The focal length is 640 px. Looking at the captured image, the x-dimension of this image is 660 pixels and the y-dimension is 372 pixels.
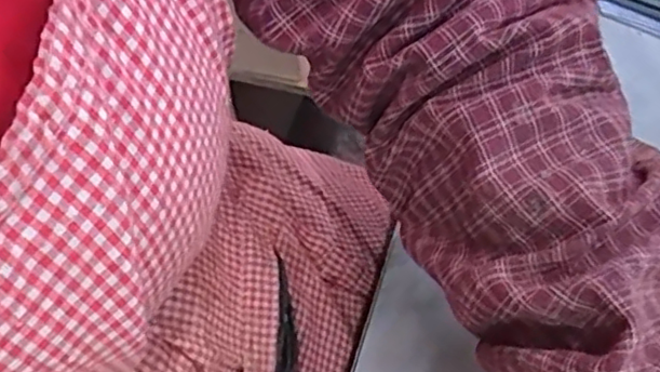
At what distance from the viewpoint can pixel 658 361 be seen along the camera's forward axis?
6.47 inches

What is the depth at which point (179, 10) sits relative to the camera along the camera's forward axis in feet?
0.606

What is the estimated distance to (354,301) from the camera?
362 mm

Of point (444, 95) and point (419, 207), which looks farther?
point (419, 207)

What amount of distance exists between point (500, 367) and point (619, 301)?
0.050m

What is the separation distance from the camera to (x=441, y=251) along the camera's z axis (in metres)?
0.226

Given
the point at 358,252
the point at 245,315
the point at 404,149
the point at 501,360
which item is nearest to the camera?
the point at 501,360

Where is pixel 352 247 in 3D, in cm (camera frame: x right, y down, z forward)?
(1.4, 3.6, 37.7)

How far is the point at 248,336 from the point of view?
0.972 feet

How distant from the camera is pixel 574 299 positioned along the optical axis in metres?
0.173

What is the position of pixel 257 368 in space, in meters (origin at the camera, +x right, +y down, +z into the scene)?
(-0.032, 0.083, 0.293)

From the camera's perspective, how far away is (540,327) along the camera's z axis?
0.194 meters

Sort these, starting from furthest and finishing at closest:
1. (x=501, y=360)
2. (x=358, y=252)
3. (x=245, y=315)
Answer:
(x=358, y=252)
(x=245, y=315)
(x=501, y=360)

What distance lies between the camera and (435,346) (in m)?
0.308

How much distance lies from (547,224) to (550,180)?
0.045 ft

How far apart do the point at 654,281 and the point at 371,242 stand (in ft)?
0.711

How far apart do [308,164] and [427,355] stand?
16.0 cm

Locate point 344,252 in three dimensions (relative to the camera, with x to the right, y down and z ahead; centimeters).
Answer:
(0.9, 3.9, 37.2)

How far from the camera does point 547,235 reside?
19.3cm

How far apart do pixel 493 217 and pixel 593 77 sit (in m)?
0.058

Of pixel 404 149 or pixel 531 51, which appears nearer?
pixel 531 51

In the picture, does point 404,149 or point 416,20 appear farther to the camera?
point 404,149
